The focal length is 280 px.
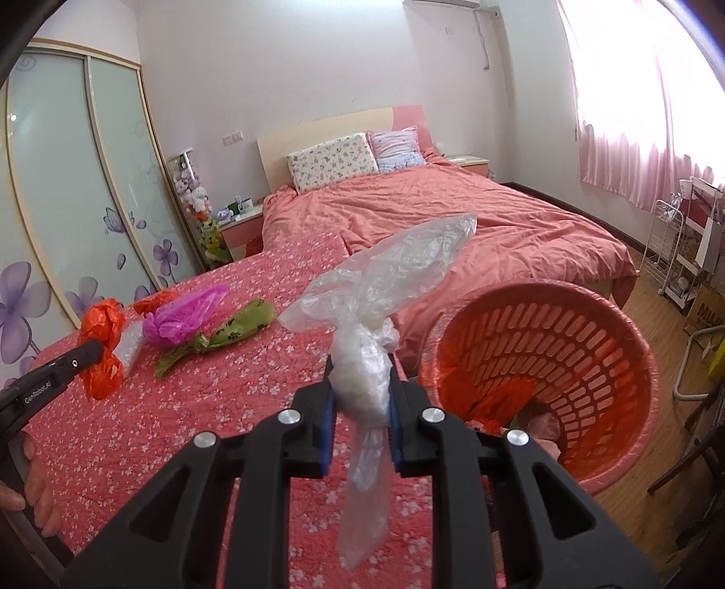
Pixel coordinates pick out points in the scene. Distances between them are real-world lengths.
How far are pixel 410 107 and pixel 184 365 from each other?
2.630m

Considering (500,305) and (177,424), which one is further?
(500,305)

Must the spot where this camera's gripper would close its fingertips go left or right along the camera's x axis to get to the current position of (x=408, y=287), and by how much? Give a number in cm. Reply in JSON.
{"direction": "right", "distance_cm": 2.0}

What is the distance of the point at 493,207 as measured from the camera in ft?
3.861

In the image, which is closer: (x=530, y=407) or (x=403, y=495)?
(x=403, y=495)

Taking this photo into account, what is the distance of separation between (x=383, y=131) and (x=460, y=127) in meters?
0.887

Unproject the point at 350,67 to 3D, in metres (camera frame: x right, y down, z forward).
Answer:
(-0.089, -1.995, 1.815)

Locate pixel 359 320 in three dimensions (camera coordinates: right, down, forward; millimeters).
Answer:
(-1, 10, 118)

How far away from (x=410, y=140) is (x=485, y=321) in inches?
89.41

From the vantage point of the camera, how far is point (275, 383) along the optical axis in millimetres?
261

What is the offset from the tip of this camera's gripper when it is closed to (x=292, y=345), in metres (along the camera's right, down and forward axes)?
(-0.079, 0.018, 0.174)

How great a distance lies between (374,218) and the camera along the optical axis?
1.297 metres

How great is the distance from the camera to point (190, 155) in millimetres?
1850

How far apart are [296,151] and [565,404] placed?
2.359m

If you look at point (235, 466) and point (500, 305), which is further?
point (500, 305)

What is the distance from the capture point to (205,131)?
5.914 feet

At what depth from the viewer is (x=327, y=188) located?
196.2cm

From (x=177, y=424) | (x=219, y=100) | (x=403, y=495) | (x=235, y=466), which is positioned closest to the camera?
(x=235, y=466)

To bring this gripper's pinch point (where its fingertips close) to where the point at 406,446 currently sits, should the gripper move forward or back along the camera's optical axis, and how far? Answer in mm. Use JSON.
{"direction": "back", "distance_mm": 59}

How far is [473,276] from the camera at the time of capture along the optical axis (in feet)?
2.380

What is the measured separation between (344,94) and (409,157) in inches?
32.43

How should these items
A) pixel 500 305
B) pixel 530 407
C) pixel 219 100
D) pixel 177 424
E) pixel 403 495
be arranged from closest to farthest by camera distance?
pixel 403 495 < pixel 177 424 < pixel 500 305 < pixel 530 407 < pixel 219 100

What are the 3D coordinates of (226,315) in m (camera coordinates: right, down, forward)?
(-0.202, 0.028, 0.383)

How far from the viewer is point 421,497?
0.151m

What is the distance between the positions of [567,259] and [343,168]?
1.768m

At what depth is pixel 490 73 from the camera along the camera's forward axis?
2.003 metres

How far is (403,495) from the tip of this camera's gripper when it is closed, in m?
0.108
